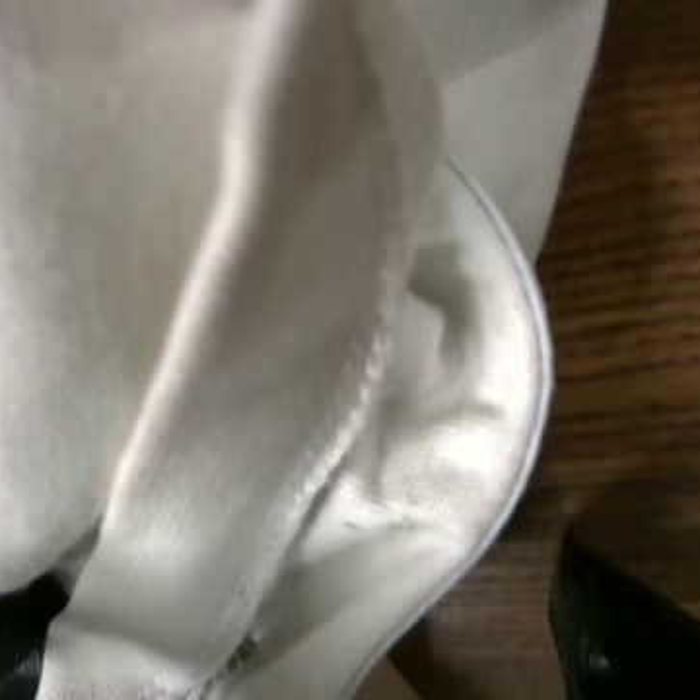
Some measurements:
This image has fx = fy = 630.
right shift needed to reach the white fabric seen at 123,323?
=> no
